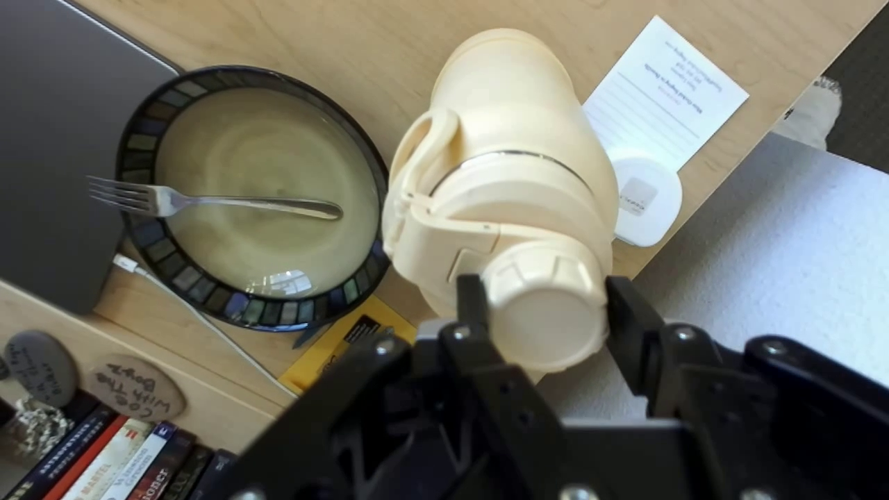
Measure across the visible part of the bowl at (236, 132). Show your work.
Physical size ≈ 19.7 cm
Edges: (249, 67), (255, 329)
Size in the image = √((255 − 249)² + (329 − 67)²) = 262 px
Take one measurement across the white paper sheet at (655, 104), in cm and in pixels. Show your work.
Physical size ≈ 9.1 cm
Edges: (612, 67), (701, 144)
Size in the image = √((701 − 612)² + (144 − 67)²) = 118 px
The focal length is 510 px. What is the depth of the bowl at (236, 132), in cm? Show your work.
Depth = focal length × physical size / size in the image = 510 × 19.7 / 262 = 38.3 cm
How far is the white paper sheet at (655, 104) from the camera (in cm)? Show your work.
Depth = focal length × physical size / size in the image = 510 × 9.1 / 118 = 39.3 cm
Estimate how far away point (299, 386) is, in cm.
49.4
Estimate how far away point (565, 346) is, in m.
0.161
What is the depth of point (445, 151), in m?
0.188
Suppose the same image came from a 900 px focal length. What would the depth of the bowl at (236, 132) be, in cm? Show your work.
Depth = focal length × physical size / size in the image = 900 × 19.7 / 262 = 67.7 cm
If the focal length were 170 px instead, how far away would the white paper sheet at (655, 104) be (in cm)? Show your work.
Depth = focal length × physical size / size in the image = 170 × 9.1 / 118 = 13.1 cm
